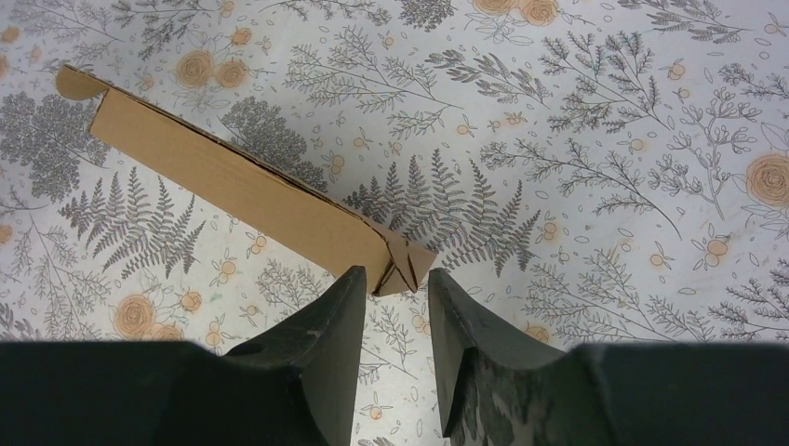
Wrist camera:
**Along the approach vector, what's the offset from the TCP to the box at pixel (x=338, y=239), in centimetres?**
3.8 centimetres

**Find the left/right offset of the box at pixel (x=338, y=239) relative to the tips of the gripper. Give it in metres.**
left by 0.028 metres

